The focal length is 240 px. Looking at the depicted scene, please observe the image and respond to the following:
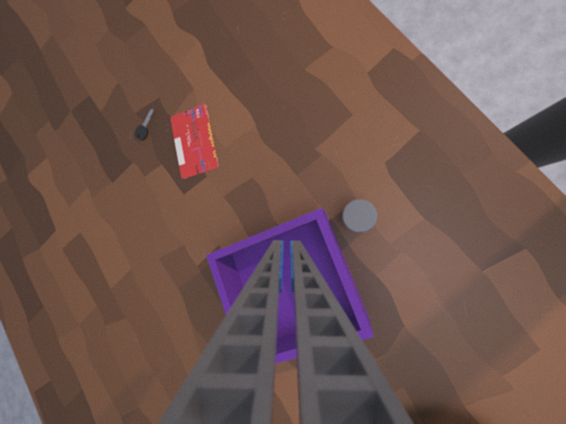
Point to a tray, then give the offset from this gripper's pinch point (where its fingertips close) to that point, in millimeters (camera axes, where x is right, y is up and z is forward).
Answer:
[312, 239], offset (30, -11, 132)

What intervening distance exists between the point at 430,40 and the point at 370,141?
118.8 cm

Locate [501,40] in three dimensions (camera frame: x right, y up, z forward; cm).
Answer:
(89.3, 70.2, 99.7)

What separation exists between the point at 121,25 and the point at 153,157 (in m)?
0.207

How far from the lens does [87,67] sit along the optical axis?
1.203 ft

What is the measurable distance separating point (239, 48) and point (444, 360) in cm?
40.9

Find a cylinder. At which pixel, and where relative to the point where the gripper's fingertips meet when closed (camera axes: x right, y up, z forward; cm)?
(359, 215), offset (7.0, 1.5, 9.5)

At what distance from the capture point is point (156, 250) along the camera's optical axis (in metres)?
0.321

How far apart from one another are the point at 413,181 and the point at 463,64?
1.167 metres

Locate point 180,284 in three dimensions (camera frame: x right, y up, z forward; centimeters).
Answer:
(-12.9, -9.2, 30.9)

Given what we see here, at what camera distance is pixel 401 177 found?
249mm

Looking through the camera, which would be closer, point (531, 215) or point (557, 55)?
point (531, 215)

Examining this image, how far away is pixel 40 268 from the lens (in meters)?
0.373

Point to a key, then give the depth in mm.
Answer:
[142, 128], 331 mm

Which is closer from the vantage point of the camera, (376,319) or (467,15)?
(376,319)

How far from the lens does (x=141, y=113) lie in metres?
0.337

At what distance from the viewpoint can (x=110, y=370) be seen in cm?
33.1

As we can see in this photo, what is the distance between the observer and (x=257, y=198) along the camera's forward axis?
28.8 cm

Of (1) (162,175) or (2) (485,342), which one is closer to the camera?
(2) (485,342)

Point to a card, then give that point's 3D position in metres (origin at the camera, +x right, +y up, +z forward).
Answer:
(194,141), at (-0.114, 0.090, 0.312)

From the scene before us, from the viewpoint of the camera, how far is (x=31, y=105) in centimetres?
39.4
